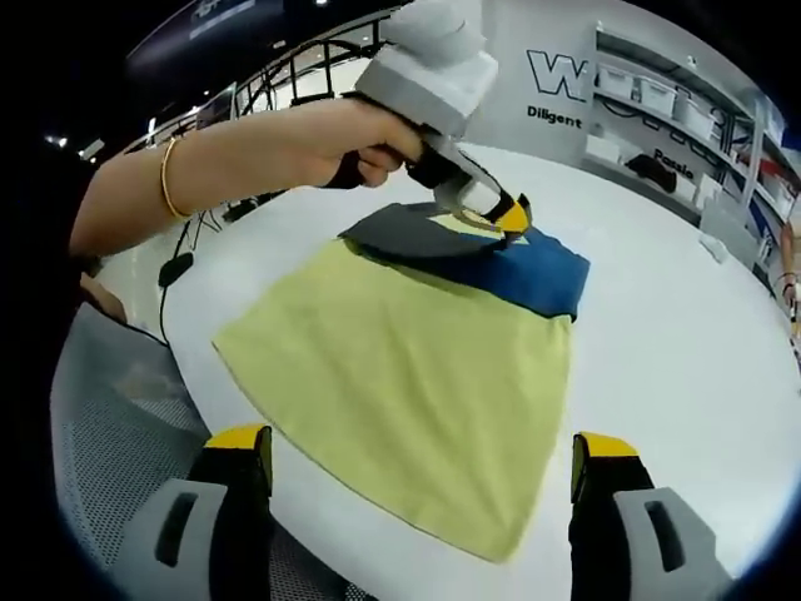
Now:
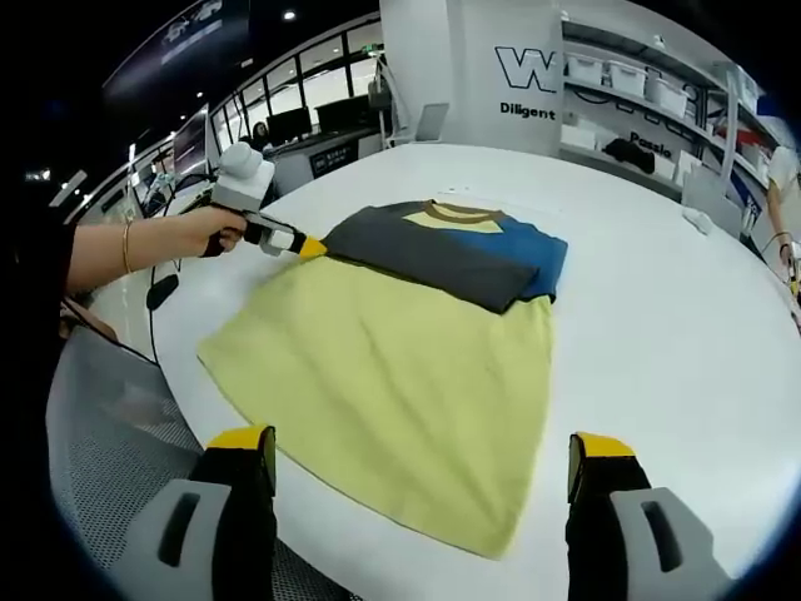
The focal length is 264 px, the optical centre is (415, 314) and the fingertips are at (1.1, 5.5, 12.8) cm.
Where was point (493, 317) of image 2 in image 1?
[516, 329]
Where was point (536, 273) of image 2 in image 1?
[559, 290]
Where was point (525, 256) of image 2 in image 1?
[549, 270]
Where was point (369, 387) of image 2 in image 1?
[390, 387]
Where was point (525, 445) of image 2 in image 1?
[537, 456]
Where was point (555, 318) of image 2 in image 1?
[574, 338]
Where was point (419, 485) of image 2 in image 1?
[433, 487]
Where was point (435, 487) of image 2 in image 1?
[448, 491]
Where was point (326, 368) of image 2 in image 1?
[346, 365]
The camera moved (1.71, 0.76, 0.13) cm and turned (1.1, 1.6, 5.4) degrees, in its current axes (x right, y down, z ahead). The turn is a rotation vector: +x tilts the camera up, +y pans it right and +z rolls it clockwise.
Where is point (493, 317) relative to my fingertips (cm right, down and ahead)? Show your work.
In image 1: (516, 329)
Lens distortion: too large to triangulate
Depth: about 24.8 cm
Right of the camera: about 7.6 cm
Down from the camera: about 0.3 cm
Offset = (right, down, depth) - fingertips = (7.6, 0.3, 24.8) - (1.1, 5.5, 12.8) = (6.5, -5.2, 12.0) cm
Between the fingers? no
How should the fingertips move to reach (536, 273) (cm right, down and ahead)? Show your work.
In image 1: (559, 290)
Lens distortion: too large to triangulate
Depth: about 28.1 cm
Right of the camera: about 14.0 cm
Down from the camera: about -4.7 cm
Offset = (right, down, depth) - fingertips = (14.0, -4.7, 28.1) - (1.1, 5.5, 12.8) = (12.9, -10.2, 15.3) cm
Between the fingers? no
